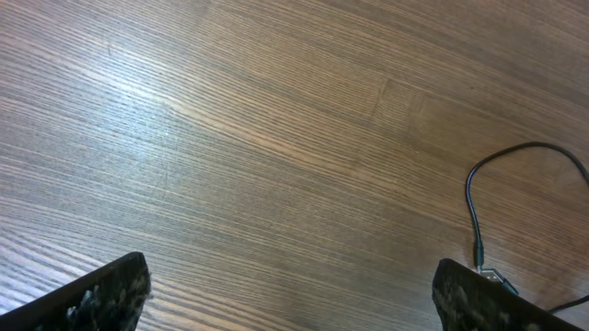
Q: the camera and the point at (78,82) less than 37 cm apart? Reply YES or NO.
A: YES.
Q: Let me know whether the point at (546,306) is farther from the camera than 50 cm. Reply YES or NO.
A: NO.
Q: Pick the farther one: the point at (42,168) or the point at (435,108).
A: The point at (435,108).
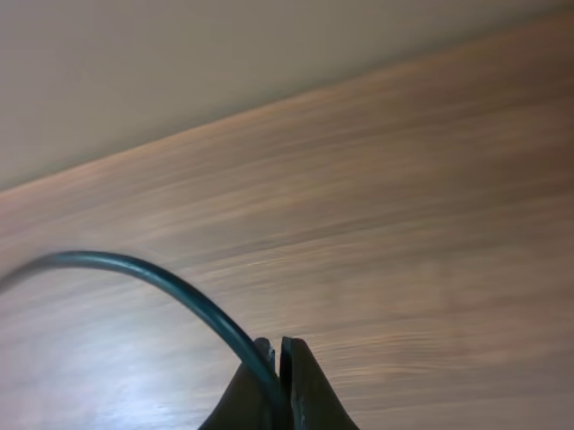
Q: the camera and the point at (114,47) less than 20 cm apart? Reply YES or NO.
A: NO.
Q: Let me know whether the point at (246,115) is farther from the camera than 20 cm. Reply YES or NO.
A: YES.
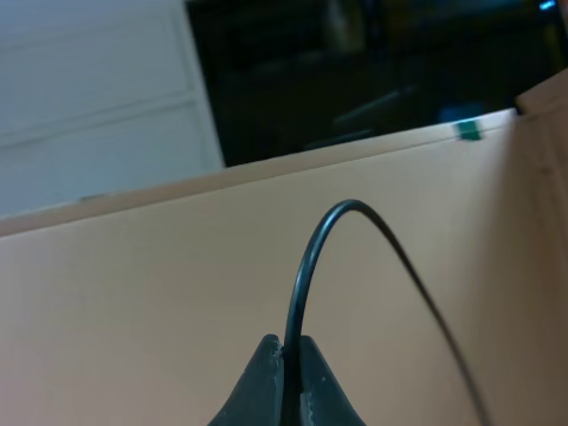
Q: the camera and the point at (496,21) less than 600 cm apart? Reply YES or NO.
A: YES.
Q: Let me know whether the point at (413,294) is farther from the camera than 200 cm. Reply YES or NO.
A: NO.
